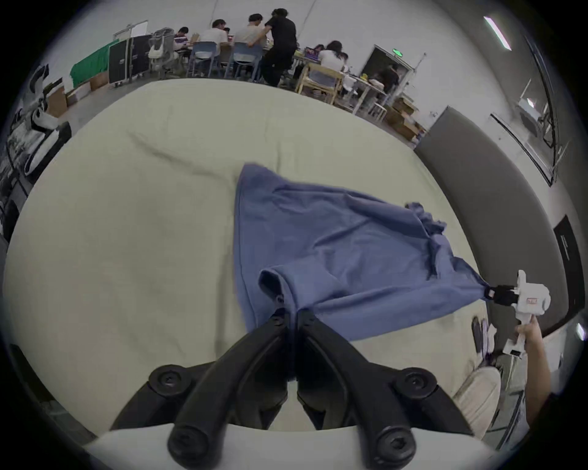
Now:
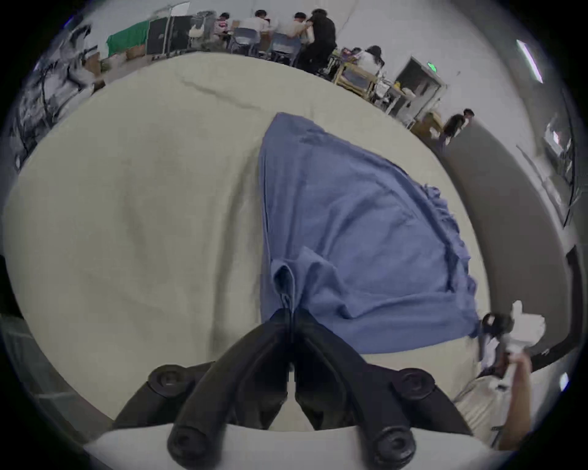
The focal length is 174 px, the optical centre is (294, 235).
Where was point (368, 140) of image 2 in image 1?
[338, 168]
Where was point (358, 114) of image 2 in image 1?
[326, 131]
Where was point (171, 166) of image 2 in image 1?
[150, 273]
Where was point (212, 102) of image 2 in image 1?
[170, 168]
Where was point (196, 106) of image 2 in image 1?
[155, 178]
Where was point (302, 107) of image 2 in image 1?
[264, 147]
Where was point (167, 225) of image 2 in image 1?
[170, 336]
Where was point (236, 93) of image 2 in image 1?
[193, 146]
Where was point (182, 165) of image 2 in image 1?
[160, 270]
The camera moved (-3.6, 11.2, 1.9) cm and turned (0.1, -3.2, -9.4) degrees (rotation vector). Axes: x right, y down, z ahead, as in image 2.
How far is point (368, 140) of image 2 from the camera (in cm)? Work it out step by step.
Match in image 1: (338, 168)
Lens distortion: too large to triangulate
Depth by eye ≈ 42.7 cm
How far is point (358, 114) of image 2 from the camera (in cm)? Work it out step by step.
Match in image 1: (326, 131)
Lens distortion: too large to triangulate
Depth by eye ≈ 54.5 cm
